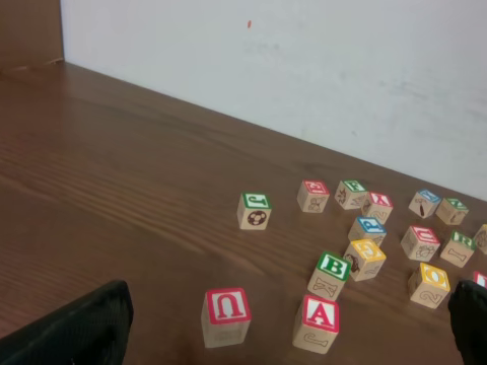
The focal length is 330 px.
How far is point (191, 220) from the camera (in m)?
0.361
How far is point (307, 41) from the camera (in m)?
0.550
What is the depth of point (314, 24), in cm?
53.7
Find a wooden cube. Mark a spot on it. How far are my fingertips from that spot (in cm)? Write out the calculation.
Where the fingertips would meet: pixel (285, 299), depth ~ 9.5 cm
Wooden cube: pixel (226, 315), depth ~ 24.2 cm
Ahead = object depth - fingertip depth = 24.2 - 9.5 = 14.7 cm
Right of the fingertips ~ -4.4 cm
Down from the fingertips ~ 6.4 cm
Distance = sqrt(ahead**2 + right**2 + down**2) = sqrt(14.7**2 + (-4.4)**2 + 6.4**2) = 16.6 cm
